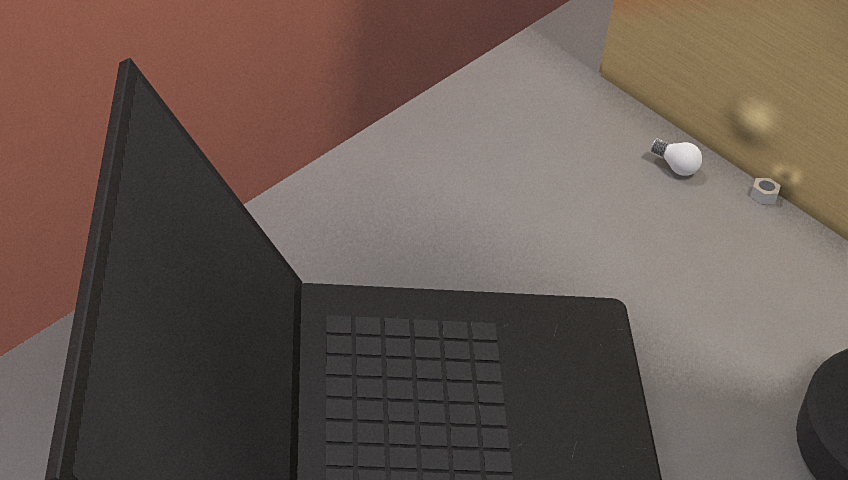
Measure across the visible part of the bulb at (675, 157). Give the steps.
Actual size ≈ 3.3 cm
Edges: (659, 155), (701, 161)
Apparent size = sqrt((701 - 659)^2 + (161 - 155)^2) = 42 px
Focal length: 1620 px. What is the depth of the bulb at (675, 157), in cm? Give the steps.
Distance = focal length * actual size / apparent size = 1620 * 3.3 / 42 = 127.3 cm
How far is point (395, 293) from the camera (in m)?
1.079
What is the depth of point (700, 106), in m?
1.257
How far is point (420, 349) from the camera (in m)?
1.039
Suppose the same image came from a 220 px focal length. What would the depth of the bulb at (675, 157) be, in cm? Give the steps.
Distance = focal length * actual size / apparent size = 220 * 3.3 / 42 = 17.3 cm
